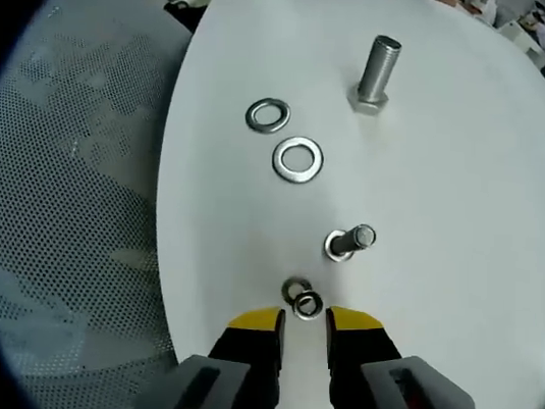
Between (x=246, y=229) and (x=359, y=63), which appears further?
(x=359, y=63)

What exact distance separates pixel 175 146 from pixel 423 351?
26.1 cm

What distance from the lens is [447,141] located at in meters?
0.143

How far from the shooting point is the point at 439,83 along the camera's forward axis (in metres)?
0.163

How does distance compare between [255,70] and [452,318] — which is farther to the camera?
[255,70]

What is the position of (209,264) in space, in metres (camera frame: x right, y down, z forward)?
(-0.044, 0.041, 0.140)

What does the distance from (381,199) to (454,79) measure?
0.222m

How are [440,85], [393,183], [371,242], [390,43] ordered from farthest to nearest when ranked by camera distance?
[440,85]
[393,183]
[390,43]
[371,242]

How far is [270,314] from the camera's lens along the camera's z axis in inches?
3.68

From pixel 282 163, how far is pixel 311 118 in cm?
4.7

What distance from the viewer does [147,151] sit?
19.2 centimetres

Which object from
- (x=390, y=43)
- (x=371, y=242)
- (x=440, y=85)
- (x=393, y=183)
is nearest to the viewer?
(x=371, y=242)

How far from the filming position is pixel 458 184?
13.2cm

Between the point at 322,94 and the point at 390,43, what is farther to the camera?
the point at 322,94

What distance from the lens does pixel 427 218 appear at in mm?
129

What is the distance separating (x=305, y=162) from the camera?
0.150 metres

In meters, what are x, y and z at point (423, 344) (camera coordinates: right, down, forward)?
(0.108, 0.103, 0.105)

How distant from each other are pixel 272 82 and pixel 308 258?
0.511 ft

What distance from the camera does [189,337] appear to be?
0.419 ft

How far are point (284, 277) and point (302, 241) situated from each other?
0.026 metres

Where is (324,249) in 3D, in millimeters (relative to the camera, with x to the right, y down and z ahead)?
(33, 29, 133)

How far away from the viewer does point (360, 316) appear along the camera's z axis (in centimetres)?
8.7

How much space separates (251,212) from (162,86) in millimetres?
206
